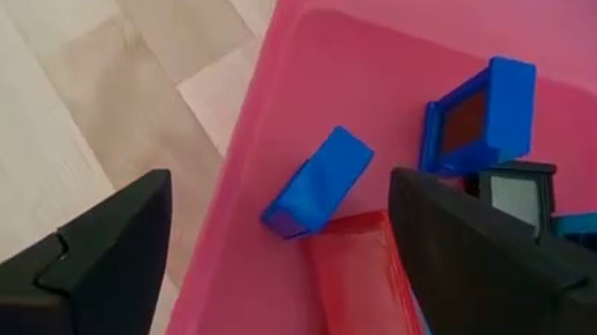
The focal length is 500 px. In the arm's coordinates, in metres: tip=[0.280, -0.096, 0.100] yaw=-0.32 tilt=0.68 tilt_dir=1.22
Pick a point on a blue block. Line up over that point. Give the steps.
Blue block: pixel (319, 181)
Going straight down, the gripper lands at: (256, 229)
Offset right in the image ≈ 0.017 m
Offset up in the image ≈ 0.011 m
Image right, in the arm's axes = (cos(yaw), sin(yaw)) = (cos(-0.32), sin(-0.32)) = (0.949, -0.315)
Image up, in the arm's axes = (-sin(yaw), cos(yaw)) = (0.315, 0.949)
Move = offset right × image right + offset up × image up = 0.017 × (0.949, -0.315) + 0.011 × (0.315, 0.949) = (0.020, 0.005) m
Goal = tip + move = (0.280, -0.096) + (0.020, 0.005) = (0.300, -0.091) m
Distance to move = √(0.020² + 0.005²) = 0.021 m
Lined up to begin with (within 0.02 m)? 0.021 ≥ 0.02, so no
